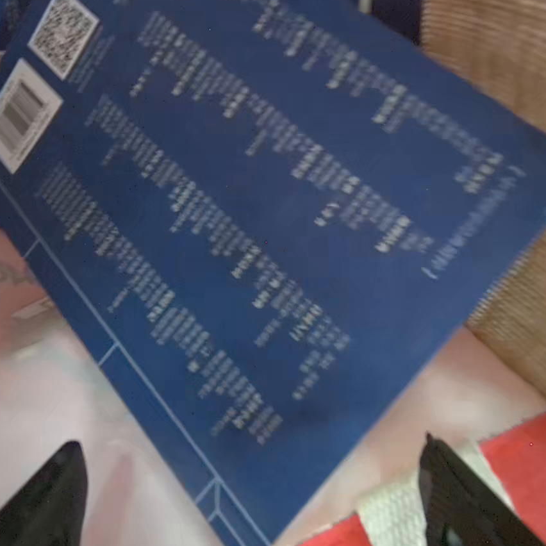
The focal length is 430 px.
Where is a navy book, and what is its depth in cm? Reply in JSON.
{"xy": [266, 200], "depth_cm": 13.6}
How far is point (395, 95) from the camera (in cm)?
12.0
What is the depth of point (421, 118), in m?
0.117
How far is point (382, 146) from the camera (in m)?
0.121
